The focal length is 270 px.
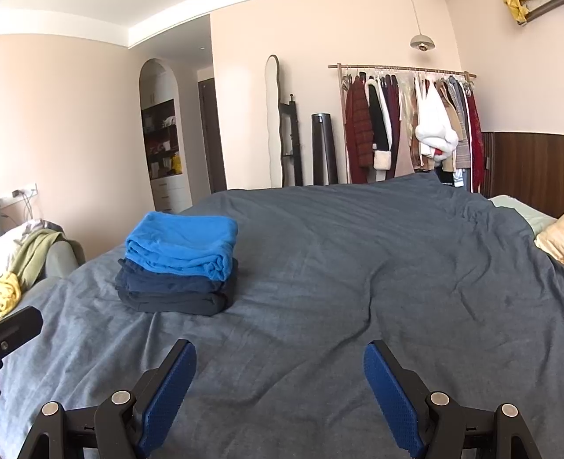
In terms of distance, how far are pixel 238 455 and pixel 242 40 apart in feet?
8.154

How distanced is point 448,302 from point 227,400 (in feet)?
1.343

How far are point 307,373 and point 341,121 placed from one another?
6.181 ft

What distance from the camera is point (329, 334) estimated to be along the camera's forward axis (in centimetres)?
38.7

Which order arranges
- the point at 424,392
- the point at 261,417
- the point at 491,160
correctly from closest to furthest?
the point at 424,392, the point at 261,417, the point at 491,160

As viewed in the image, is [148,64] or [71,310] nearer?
[71,310]

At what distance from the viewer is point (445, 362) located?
0.288 metres

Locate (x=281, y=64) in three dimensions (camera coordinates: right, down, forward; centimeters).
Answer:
(-0.2, -130.2, 184.1)

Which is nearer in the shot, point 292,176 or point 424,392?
point 424,392

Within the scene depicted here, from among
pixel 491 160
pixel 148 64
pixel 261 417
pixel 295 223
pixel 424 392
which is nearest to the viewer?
pixel 424 392

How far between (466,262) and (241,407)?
598 millimetres

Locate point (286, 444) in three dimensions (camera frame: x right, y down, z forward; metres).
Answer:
(0.005, 0.209, 0.206)

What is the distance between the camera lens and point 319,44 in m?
1.697

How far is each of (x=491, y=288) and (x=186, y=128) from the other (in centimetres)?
354.7

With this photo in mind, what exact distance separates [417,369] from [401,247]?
0.449m

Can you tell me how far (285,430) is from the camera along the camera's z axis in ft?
0.740

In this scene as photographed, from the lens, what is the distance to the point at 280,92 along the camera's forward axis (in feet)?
6.306

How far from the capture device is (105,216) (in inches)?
76.22

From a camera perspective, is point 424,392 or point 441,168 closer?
point 424,392

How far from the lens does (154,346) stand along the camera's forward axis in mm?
376

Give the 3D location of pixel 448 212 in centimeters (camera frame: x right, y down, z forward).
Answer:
(68.4, -9.2, 97.1)

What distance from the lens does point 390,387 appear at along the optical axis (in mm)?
77

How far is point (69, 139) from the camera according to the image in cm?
148.4
